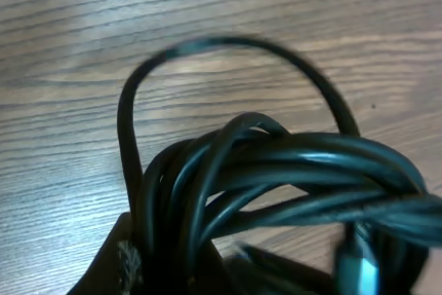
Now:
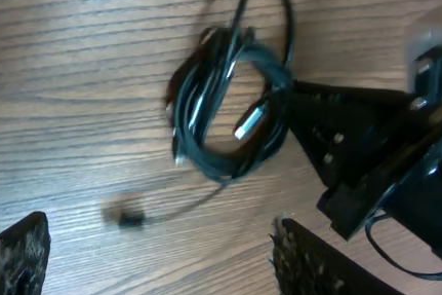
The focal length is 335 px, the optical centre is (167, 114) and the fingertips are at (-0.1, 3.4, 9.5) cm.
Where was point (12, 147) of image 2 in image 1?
[21, 134]
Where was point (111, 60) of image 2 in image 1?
[114, 37]
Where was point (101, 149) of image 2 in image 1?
[112, 132]
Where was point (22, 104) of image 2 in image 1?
[27, 89]
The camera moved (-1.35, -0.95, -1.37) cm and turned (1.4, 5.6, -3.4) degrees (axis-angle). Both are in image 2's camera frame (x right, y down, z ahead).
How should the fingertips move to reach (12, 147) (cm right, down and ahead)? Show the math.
In image 1: (21, 134)
Lens distortion: small
Without the rotation = (21, 134) rotated by (-1.4, -5.6, 3.4) degrees = (-21, 133)
Parallax in x = -21 - 12 = -33 px
Pixels from centre = -21 - 167 = -188 px
Depth = (focal length * move right - pixels from centre * move ahead) / parallax = (335 * (-1.35) - (-188) * (-1.37)) / (-33) = (-452.25 - 257.56) / (-33) = -709.81 / (-33) = 21.5 cm
Right of the camera = (x - centre x) * depth / focal length = (12 - 167) * 21.5 / 335 = -9.9 cm
Down from the camera = (y - centre y) * depth / focal length = (147 - 114) * 21.5 / 335 = 2.1 cm
Offset = (right, down, depth) - fingertips = (-9.9, 2.1, 21.5) - (-0.1, 3.4, 9.5) = (-9.8, -1.3, 12.0) cm
If I closed now, would that point be between the fingertips? no
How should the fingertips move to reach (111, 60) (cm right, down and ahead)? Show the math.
In image 1: (114, 37)
Lens distortion: small
Without the rotation = (114, 37) rotated by (-1.4, -5.6, 3.4) degrees = (85, 40)
Parallax in x = 85 - 111 = -26 px
Pixels from centre = 85 - 167 = -82 px
Depth = (focal length * move right - pixels from centre * move ahead) / parallax = (335 * (-1.35) - (-82) * (-1.37)) / (-26) = (-452.25 - 112.34) / (-26) = -564.59 / (-26) = 21.7 cm
Right of the camera = (x - centre x) * depth / focal length = (111 - 167) * 21.7 / 335 = -3.6 cm
Down from the camera = (y - centre y) * depth / focal length = (60 - 114) * 21.7 / 335 = -3.5 cm
Offset = (right, down, depth) - fingertips = (-3.6, -3.5, 21.7) - (-0.1, 3.4, 9.5) = (-3.5, -6.9, 12.2) cm
If I closed now, would that point be between the fingertips? no
